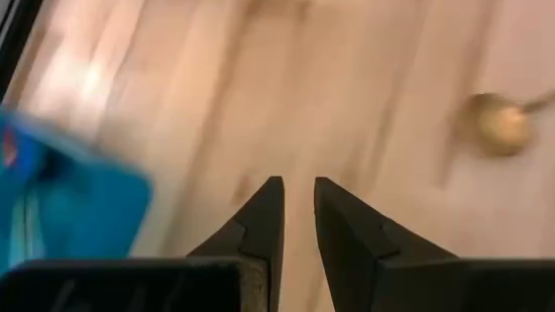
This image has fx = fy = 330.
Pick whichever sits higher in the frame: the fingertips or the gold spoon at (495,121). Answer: the gold spoon at (495,121)
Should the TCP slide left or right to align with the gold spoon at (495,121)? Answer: right
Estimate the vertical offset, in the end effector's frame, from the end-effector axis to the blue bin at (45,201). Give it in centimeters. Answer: down by 9.8cm
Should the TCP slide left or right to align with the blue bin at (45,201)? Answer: left
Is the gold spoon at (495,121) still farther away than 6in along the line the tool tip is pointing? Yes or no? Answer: no
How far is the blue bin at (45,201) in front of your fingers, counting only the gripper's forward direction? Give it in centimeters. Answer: 15.0cm
